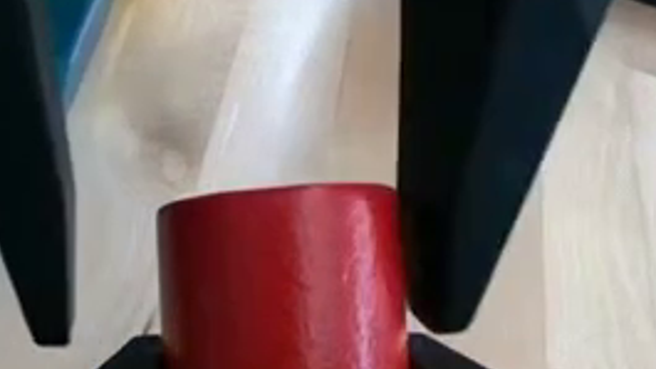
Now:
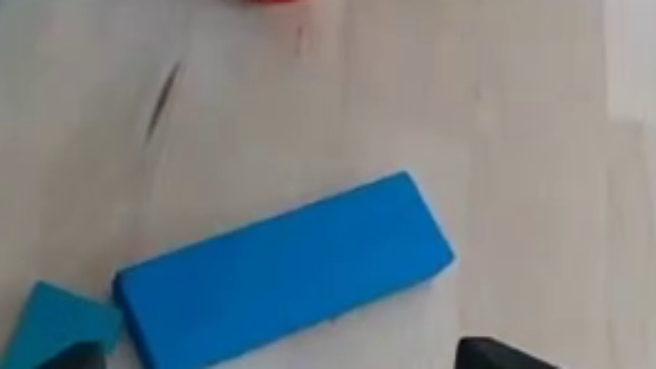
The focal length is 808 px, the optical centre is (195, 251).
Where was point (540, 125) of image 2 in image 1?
out of view
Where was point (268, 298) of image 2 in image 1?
out of view
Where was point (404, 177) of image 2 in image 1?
out of view
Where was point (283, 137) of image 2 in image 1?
out of view
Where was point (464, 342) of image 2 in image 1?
on the gripper
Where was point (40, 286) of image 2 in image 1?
out of view
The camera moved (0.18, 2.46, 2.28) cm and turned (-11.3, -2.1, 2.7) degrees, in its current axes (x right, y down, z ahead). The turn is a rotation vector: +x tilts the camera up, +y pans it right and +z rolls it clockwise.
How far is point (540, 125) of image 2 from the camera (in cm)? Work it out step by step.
In image 1: out of view, so can't triangulate
Depth by eye: about 26.5 cm
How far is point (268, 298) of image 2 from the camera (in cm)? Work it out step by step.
In image 1: out of view, so can't triangulate
Depth by eye: about 21.2 cm
